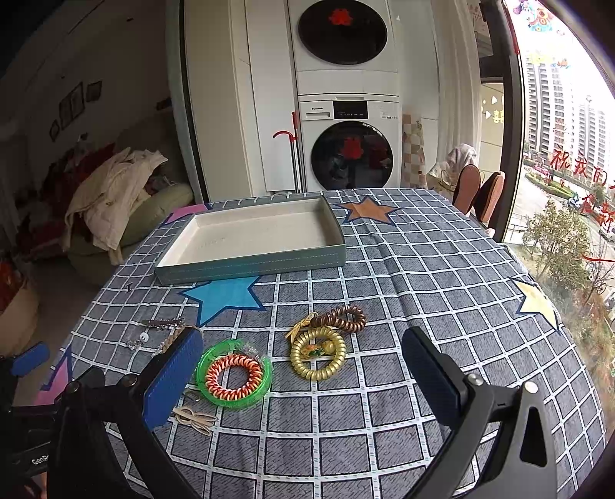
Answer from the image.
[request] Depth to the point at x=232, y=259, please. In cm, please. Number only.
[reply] 31.2
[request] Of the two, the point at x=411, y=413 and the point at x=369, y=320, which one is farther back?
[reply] point at x=369, y=320
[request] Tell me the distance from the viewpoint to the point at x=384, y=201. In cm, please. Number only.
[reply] 52.6
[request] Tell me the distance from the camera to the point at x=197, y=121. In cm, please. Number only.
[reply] 96.8
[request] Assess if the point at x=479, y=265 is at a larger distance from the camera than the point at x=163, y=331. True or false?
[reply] True
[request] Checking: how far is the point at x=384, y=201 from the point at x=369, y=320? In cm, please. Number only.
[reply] 36.8
